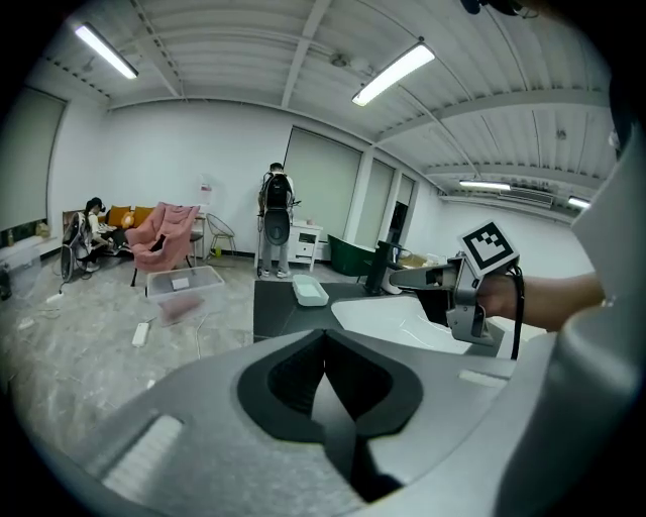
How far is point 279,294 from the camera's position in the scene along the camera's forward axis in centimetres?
38.8

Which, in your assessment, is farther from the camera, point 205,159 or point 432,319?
point 205,159

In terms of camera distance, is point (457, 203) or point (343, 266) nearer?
point (343, 266)

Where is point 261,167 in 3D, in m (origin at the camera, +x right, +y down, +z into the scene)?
(-1.071, -1.574, 2.321)

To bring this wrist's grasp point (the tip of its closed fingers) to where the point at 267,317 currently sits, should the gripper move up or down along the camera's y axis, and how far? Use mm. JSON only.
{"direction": "down", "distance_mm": 71}

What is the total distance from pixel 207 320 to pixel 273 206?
1467 mm

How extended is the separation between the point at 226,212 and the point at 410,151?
159.11 inches

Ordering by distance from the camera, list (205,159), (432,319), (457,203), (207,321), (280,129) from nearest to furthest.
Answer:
1. (432,319)
2. (207,321)
3. (205,159)
4. (280,129)
5. (457,203)

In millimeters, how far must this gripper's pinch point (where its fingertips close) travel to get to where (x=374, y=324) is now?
289

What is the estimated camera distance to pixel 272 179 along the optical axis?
1.735 meters

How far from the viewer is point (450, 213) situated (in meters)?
3.951

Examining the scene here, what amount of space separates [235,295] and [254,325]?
5.067 ft

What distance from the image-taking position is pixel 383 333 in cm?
31.8

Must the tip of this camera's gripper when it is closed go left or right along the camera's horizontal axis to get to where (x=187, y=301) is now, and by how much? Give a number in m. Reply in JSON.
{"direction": "left", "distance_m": 1.074}

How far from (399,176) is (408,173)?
0.399 metres

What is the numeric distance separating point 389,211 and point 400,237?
1026mm

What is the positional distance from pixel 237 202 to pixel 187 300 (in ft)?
6.352

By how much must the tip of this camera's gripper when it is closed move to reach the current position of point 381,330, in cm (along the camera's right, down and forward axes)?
(12.8, 12.1, 21.8)

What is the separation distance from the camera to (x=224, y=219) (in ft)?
7.587

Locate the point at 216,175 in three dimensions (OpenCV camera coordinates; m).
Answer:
(-1.779, -1.370, 2.048)

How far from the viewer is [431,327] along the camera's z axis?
1.195 feet

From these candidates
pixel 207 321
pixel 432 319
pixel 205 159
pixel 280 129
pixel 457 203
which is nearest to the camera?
pixel 432 319

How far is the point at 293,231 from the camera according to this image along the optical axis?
2379 mm

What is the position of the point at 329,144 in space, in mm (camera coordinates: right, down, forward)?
(125, -2321, 2721)

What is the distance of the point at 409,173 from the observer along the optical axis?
3422 mm

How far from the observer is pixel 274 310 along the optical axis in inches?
12.65

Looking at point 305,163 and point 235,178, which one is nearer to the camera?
point 235,178
